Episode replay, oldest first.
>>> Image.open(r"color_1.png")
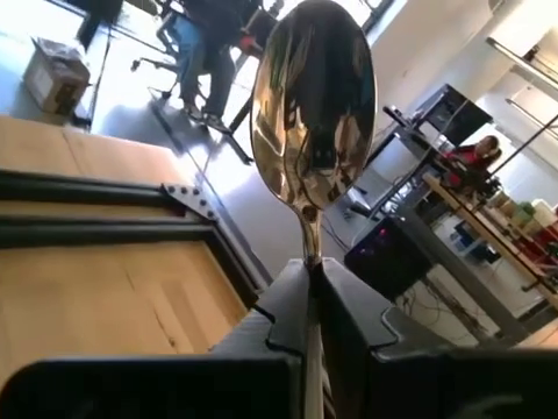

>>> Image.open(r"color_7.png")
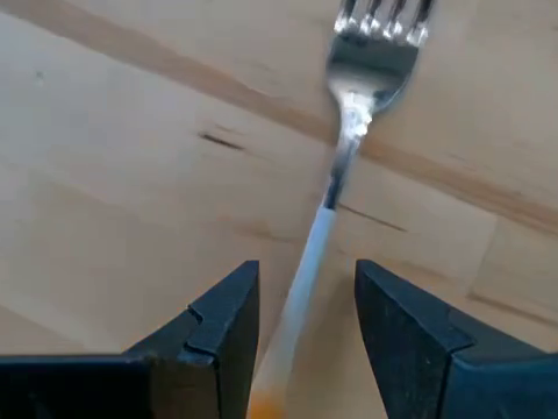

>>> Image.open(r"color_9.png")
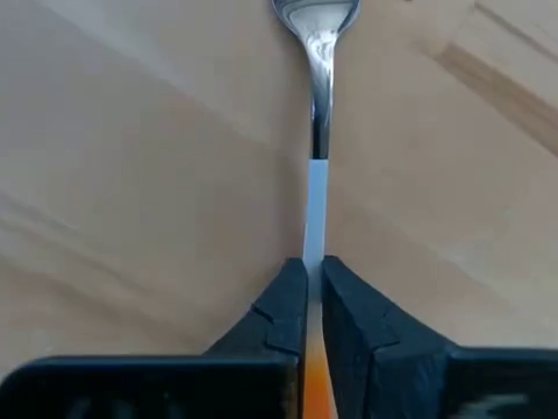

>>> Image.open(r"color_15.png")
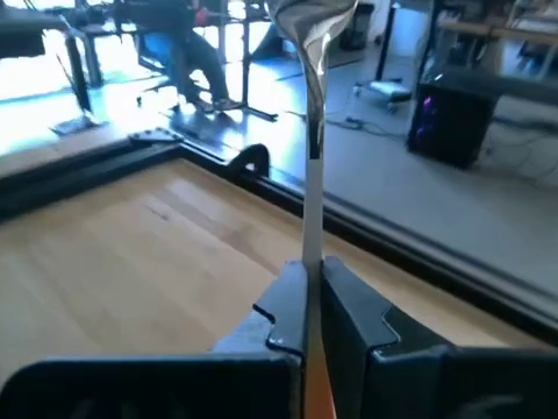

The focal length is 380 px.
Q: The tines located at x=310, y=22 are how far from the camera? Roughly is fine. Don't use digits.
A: Nine centimetres
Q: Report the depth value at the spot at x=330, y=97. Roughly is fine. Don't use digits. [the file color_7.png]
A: Eleven centimetres
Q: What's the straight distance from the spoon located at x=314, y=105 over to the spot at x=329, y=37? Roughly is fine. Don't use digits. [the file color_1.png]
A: Two centimetres
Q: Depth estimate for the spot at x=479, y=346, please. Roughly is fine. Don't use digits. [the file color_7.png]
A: Six centimetres
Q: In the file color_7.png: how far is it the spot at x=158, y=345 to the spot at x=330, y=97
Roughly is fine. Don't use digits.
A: Eight centimetres
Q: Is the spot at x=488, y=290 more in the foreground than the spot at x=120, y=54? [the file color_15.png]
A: Yep
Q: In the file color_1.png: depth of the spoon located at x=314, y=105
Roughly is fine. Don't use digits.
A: Ten centimetres
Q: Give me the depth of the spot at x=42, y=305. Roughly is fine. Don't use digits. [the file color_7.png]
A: Twelve centimetres
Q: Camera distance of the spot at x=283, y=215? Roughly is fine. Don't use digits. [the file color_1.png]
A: Two hundred ninety-two centimetres
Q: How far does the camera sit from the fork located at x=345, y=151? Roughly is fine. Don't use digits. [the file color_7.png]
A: Eleven centimetres
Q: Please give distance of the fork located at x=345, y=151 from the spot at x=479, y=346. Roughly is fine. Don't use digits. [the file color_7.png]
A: Seven centimetres
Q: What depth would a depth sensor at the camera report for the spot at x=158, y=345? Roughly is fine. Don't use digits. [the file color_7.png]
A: Six centimetres
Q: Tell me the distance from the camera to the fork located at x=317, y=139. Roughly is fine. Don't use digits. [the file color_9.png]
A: Nine centimetres
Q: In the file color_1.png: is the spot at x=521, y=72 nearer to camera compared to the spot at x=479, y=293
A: Nope
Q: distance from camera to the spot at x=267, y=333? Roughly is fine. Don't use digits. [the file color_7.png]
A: Eleven centimetres
